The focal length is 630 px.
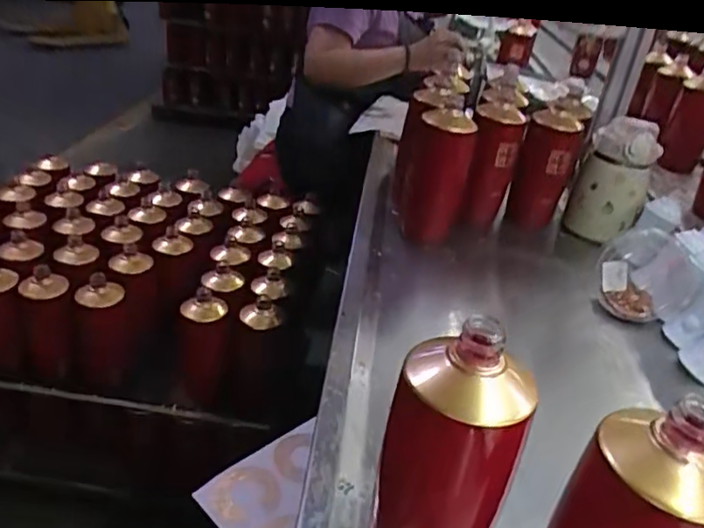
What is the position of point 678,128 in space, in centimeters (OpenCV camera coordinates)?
(71.2, -29.5, 137.8)

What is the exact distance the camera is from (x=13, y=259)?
1.076 m

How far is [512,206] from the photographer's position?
3.535ft

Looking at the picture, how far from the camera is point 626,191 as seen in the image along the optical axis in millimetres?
965

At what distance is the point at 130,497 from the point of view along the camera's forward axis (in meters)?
1.143

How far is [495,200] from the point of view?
1043 mm

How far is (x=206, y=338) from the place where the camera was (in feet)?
3.433

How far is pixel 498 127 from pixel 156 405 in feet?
2.360

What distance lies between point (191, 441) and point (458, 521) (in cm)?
79.9

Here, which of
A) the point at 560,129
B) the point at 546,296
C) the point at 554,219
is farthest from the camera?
the point at 554,219

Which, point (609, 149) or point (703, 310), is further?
point (609, 149)

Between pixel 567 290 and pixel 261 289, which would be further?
pixel 261 289

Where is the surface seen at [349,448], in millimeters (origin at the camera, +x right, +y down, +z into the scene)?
(-2, 155, 529)

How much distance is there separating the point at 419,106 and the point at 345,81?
0.500 meters

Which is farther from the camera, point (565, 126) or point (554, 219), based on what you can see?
point (554, 219)

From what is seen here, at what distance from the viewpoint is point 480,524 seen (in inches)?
16.00

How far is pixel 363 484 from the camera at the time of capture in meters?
0.502

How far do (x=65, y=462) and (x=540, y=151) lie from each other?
102.9 cm

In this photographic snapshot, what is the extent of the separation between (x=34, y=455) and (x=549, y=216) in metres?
1.047

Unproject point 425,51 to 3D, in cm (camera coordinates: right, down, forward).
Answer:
(18.8, -54.5, 161.4)

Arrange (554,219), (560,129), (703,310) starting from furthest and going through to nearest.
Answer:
(554,219) → (560,129) → (703,310)

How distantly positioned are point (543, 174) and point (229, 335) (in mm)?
578

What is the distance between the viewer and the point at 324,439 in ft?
1.751
